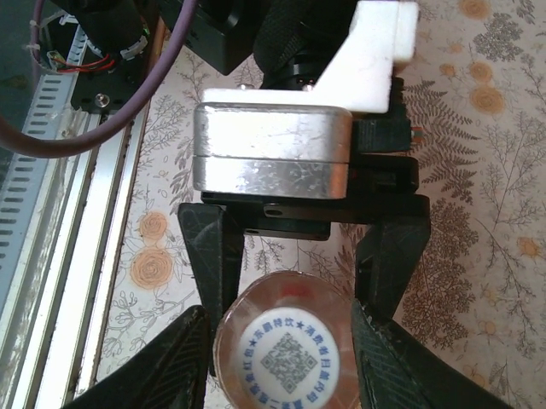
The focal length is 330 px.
Give me the range from the camera to the cap at (286, 362). Use centimetres. Digits only.

8.9

Work out how much farther the surface at (246, 313) lies from the camera than the surface at (229, 97) does. Use centimetres. Digits only.

4.9

What's the distance from my viewpoint to the surface at (277, 139) in centimetres? Digits only.

8.2

is the surface at (336, 167) behind the surface at (462, 89) depth-wise
Answer yes or no.

no

Calculate the distance from the cap at (286, 362) to the surface at (152, 296). Use centimetres. Digits only.

24.2

Say how far the surface at (229, 97) is from the surface at (336, 167). Use centimetres. Digits only.

3.5

Kindly provide the distance between the surface at (462, 89) and the surface at (277, 139). Use centimetres. Digits only.

39.5

Give the depth of the surface at (445, 177) relative to the camera. Use centimetres. Digits only.

34.6

